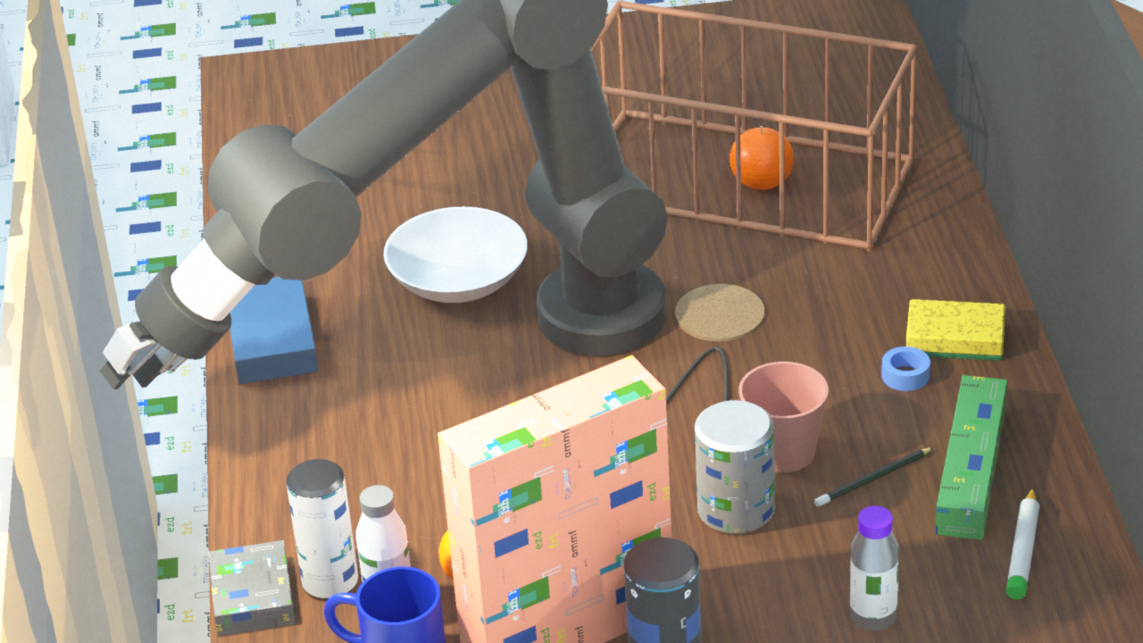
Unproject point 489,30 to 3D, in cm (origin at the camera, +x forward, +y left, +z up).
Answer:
(254.8, 7.6, 27.1)

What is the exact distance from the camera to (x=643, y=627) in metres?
2.414

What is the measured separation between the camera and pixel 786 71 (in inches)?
120.54

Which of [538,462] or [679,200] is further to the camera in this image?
[679,200]

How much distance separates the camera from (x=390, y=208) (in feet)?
10.042

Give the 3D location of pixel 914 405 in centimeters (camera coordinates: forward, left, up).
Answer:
(274.0, -34.4, -8.4)

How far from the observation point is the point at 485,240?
297.4 cm

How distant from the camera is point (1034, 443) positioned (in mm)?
2685

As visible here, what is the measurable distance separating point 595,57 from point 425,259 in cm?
44.8

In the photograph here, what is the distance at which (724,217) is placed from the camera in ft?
9.834

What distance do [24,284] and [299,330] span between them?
0.296 m

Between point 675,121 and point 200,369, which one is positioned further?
point 200,369

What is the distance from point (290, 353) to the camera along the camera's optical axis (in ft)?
9.229

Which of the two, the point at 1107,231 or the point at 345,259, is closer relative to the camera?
the point at 1107,231

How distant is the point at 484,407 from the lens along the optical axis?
2774mm

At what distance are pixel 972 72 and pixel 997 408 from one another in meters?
0.504

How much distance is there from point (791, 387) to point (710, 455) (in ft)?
0.570
